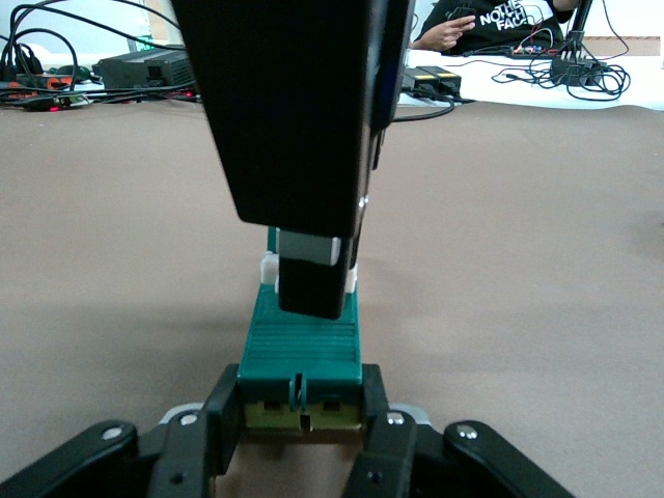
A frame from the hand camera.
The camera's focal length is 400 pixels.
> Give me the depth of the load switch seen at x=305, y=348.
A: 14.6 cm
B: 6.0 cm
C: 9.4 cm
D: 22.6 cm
A
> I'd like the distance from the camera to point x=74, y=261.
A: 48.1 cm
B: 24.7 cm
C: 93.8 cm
B
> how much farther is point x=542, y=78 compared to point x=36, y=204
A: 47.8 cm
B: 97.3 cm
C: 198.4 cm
A
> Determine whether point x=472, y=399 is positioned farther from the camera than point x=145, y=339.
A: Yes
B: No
B
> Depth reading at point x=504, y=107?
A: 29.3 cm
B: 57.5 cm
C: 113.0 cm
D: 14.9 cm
B
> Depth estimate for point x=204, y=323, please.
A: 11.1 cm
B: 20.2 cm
B
